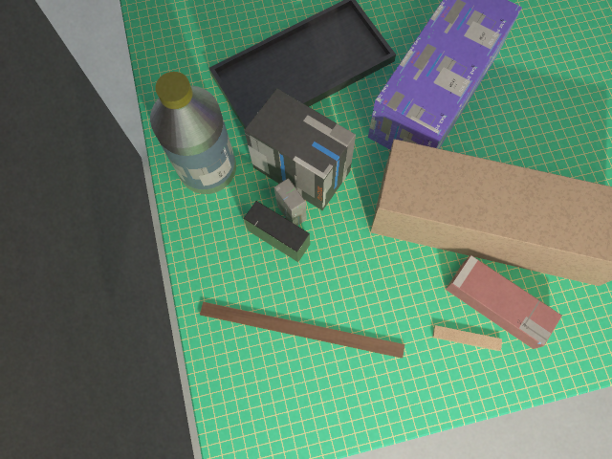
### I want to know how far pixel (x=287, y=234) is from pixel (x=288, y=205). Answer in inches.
1.2 in

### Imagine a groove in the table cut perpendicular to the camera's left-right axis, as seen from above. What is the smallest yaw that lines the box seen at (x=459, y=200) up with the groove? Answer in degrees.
74°

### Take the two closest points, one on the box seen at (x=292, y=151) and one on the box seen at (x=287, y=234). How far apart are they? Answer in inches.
1.6 in

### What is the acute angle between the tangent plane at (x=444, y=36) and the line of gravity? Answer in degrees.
90°

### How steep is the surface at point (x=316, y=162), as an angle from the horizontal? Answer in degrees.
0°

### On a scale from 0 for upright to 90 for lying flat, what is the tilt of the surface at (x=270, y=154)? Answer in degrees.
0°

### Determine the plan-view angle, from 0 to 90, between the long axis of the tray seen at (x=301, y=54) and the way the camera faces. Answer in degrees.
62°

